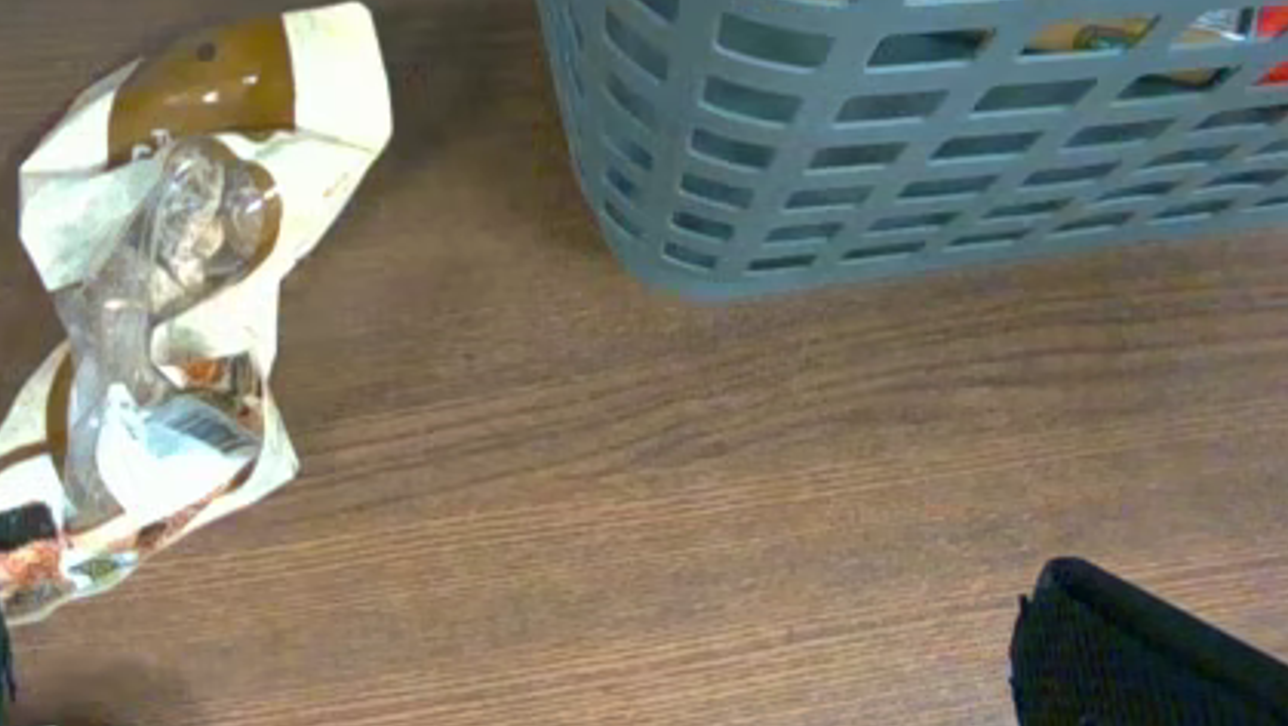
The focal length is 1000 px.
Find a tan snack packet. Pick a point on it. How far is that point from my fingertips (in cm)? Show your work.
Where the fingertips would meet: pixel (523, 626), depth: about 9.5 cm
Tan snack packet: pixel (195, 173), depth: about 31.4 cm
Ahead = object depth - fingertip depth = 31.4 - 9.5 = 21.9 cm
Right of the fingertips: about -10.6 cm
Down from the fingertips: about -6.5 cm
Total distance = sqrt(ahead^2 + right^2 + down^2) = sqrt(21.9^2 + (-10.6)^2 + (-6.5)^2) = 25.2 cm
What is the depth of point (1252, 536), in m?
0.330
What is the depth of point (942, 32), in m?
0.215
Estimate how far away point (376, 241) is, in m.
0.370
